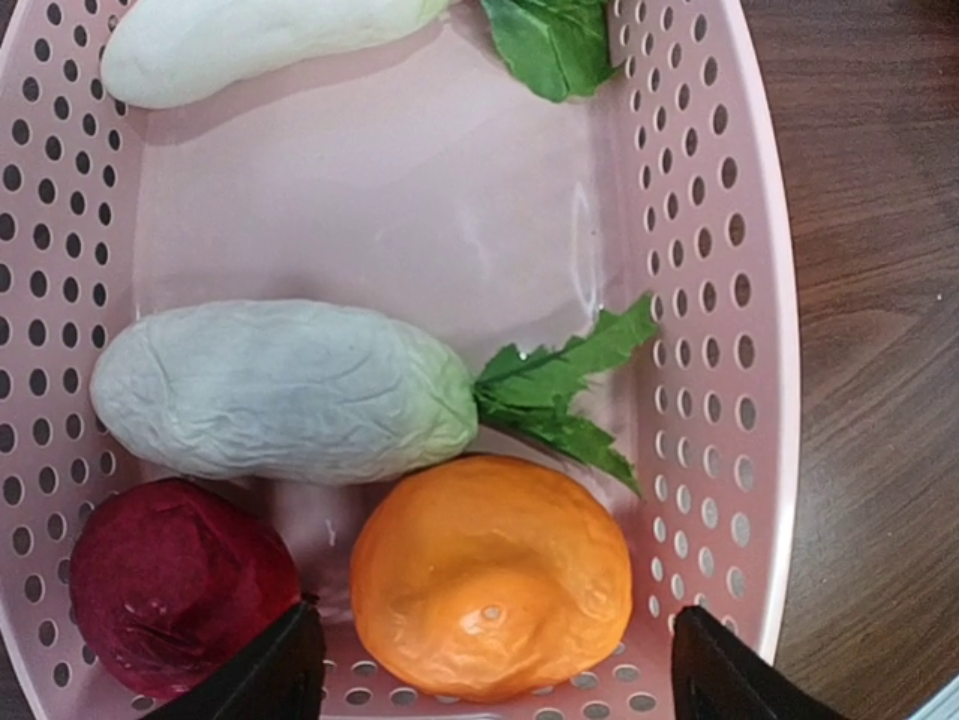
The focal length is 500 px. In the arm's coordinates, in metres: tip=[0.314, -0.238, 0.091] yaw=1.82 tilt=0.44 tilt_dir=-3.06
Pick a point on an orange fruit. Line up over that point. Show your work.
Orange fruit: at (490, 578)
Going straight down, the gripper lands at: (489, 589)
Gap right in the image ≈ 0.000 m
Gap up in the image ≈ 0.003 m
Image right, in the arm's axes = (cos(yaw), sin(yaw)) = (cos(1.82), sin(1.82)) = (-0.247, 0.969)
Image up, in the arm's axes = (-sin(yaw), cos(yaw)) = (-0.969, -0.247)
Move = gap right · image right + gap up · image up = 0.000 · (-0.247, 0.969) + 0.003 · (-0.969, -0.247) = (-0.003, -0.001) m
New position = tip + move = (0.314, -0.238) + (-0.003, -0.001) = (0.311, -0.239) m
Length of the move = √((-0.003)² + (-0.001)²) = 0.003 m
Lined up already (within 0.02 m)? 0.003 < 0.02, so yes
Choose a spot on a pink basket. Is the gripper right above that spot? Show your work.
Pink basket: at (397, 179)
Going straight down, the gripper lands at: (489, 589)
Gap right in the image ≈ -0.031 m
Gap up in the image ≈ 0.123 m
Image right, in the arm's axes = (cos(yaw), sin(yaw)) = (cos(1.82), sin(1.82)) = (-0.247, 0.969)
Image up, in the arm's axes = (-sin(yaw), cos(yaw)) = (-0.969, -0.247)
Move = gap right · image right + gap up · image up = -0.031 · (-0.247, 0.969) + 0.123 · (-0.969, -0.247) = (-0.112, -0.060) m
New position = tip + move = (0.314, -0.238) + (-0.112, -0.060) = (0.202, -0.298) m
Length of the move = √((-0.112)² + (-0.060)²) = 0.127 m
Lined up (within 0.02 m)? 0.127 ≥ 0.02, so no
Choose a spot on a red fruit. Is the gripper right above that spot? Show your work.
Red fruit: at (177, 576)
Going straight down, the gripper lands at: (489, 589)
Gap right in the image ≈ -0.080 m
Gap up in the image ≈ 0.002 m
Image right, in the arm's axes = (cos(yaw), sin(yaw)) = (cos(1.82), sin(1.82)) = (-0.247, 0.969)
Image up, in the arm's axes = (-sin(yaw), cos(yaw)) = (-0.969, -0.247)
Move = gap right · image right + gap up · image up = -0.080 · (-0.247, 0.969) + 0.002 · (-0.969, -0.247) = (0.018, -0.078) m
New position = tip + move = (0.314, -0.238) + (0.018, -0.078) = (0.332, -0.316) m
Length of the move = √(0.018² + (-0.078)²) = 0.080 m
Lined up (within 0.02 m)? 0.080 ≥ 0.02, so no
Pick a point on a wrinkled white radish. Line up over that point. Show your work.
Wrinkled white radish: at (174, 53)
Going straight down, the gripper lands at: (489, 589)
Gap right in the image ≈ -0.101 m
Gap up in the image ≈ 0.154 m
Image right, in the arm's axes = (cos(yaw), sin(yaw)) = (cos(1.82), sin(1.82)) = (-0.247, 0.969)
Image up, in the arm's axes = (-sin(yaw), cos(yaw)) = (-0.969, -0.247)
Move = gap right · image right + gap up · image up = -0.101 · (-0.247, 0.969) + 0.154 · (-0.969, -0.247) = (-0.124, -0.136) m
New position = tip + move = (0.314, -0.238) + (-0.124, -0.136) = (0.190, -0.374) m
Length of the move = √((-0.124)² + (-0.136)²) = 0.184 m
Lined up already (within 0.02 m)? 0.184 ≥ 0.02, so no
